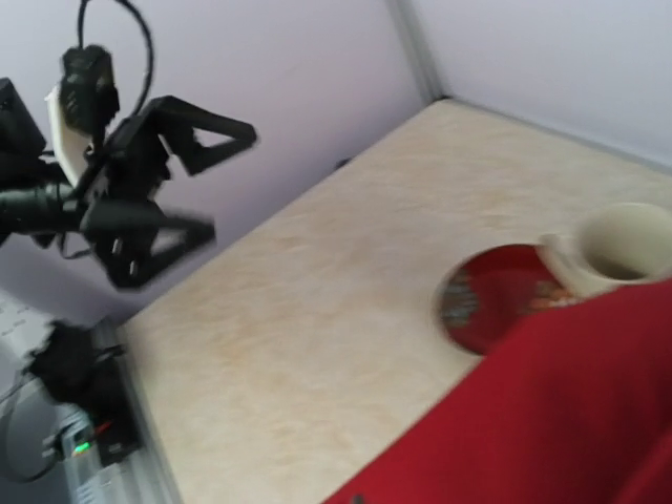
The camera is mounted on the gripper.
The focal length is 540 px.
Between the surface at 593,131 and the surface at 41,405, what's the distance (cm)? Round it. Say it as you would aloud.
Ninety-four centimetres

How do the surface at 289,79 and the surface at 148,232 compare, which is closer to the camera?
The surface at 148,232

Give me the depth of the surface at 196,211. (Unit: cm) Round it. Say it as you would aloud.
Eighty-eight centimetres

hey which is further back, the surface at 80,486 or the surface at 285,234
The surface at 285,234

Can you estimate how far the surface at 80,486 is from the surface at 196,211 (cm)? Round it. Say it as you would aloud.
Forty-six centimetres

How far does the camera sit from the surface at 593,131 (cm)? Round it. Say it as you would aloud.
Seventy-two centimetres

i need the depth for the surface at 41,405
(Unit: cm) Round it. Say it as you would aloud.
Seventy-seven centimetres

